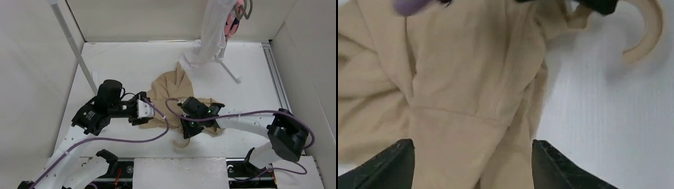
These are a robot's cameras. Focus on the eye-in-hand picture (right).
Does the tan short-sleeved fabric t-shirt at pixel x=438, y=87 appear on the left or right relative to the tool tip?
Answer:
left
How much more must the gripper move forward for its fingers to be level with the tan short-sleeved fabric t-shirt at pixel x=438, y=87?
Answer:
0.179 m
